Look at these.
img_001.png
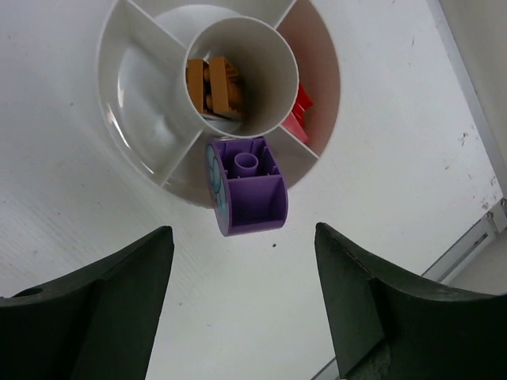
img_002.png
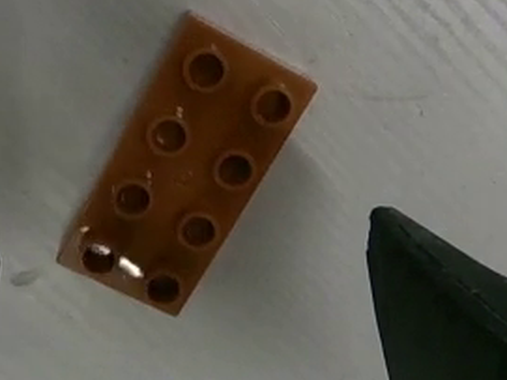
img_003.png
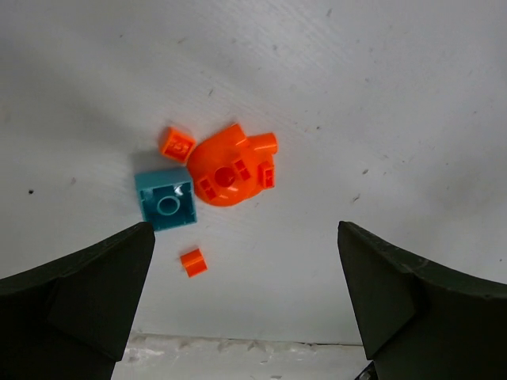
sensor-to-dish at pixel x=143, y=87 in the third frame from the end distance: 0.250 m
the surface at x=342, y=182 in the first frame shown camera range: 0.327 m
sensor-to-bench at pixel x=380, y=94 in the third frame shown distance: 0.234 m
